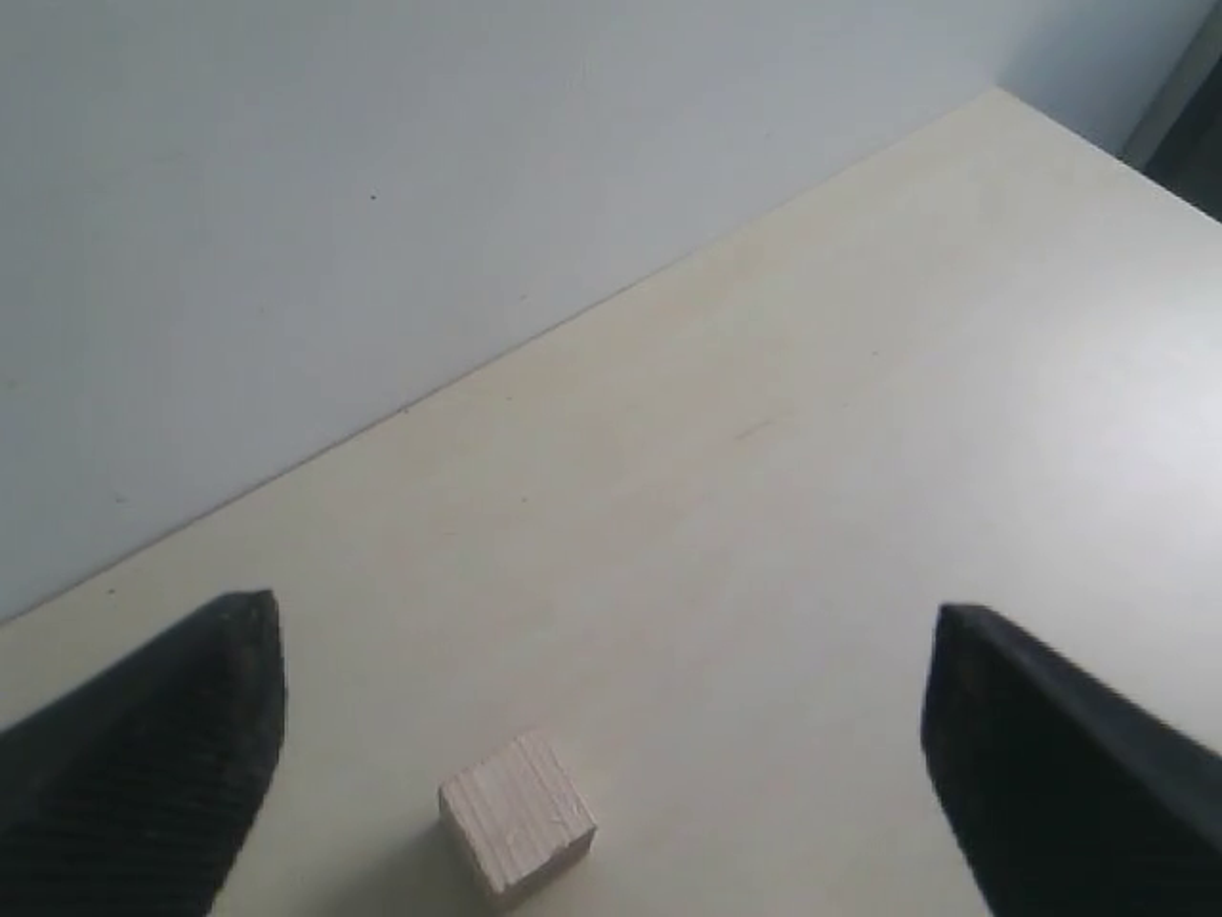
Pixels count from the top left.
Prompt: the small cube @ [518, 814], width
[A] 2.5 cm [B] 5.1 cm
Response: B

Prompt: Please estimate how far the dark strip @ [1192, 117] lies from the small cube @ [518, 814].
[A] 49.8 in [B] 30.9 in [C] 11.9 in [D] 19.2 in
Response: A

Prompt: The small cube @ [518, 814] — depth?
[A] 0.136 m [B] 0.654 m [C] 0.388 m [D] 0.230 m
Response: C

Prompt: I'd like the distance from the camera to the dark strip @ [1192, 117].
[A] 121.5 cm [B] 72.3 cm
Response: A

